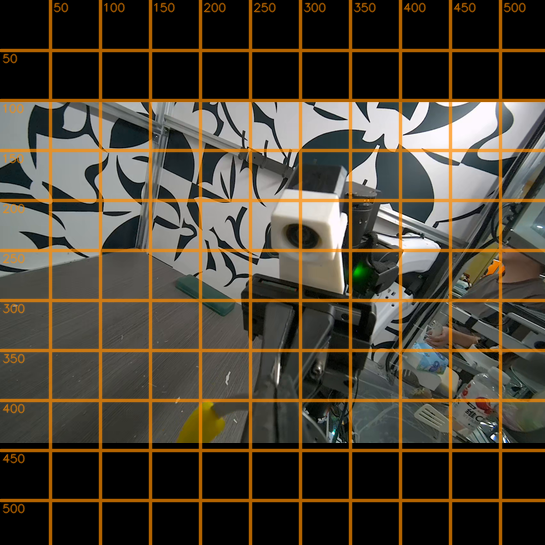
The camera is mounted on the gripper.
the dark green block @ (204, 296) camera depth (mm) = 680
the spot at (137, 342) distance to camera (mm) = 484
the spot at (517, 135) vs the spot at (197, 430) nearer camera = spot at (197, 430)
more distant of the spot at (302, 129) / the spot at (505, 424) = spot at (505, 424)
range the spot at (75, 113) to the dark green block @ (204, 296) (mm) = 536
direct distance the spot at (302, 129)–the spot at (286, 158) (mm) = 88
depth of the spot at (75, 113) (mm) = 520
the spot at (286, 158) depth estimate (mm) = 670
